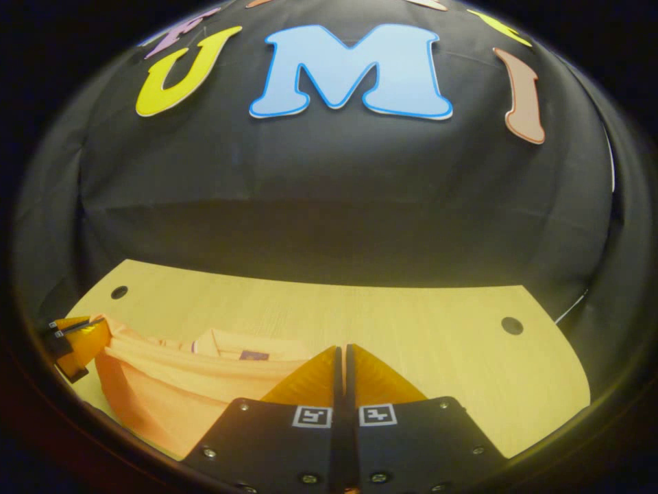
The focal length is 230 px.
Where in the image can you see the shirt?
(177, 392)

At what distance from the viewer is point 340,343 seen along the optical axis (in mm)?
279

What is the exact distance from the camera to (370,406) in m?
0.063

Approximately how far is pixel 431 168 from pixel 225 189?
358mm

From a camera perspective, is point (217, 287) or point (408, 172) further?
point (217, 287)

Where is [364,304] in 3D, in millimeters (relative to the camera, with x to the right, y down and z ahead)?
(59, 111, 356)

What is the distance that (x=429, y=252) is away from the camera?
0.379 metres

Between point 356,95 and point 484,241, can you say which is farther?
point 484,241

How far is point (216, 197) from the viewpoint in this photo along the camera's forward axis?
0.359m

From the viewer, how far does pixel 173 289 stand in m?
0.355

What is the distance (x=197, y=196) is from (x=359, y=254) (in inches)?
13.23

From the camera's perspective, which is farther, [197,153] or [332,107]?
[197,153]

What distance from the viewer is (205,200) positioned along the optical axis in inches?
14.27

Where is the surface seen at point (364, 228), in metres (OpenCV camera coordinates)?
(0.061, -0.035, 0.368)

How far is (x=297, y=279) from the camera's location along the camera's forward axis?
1.384 feet

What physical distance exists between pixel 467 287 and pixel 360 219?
0.294 meters

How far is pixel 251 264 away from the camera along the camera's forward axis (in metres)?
0.415

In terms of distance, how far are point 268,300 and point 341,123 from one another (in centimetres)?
35.4
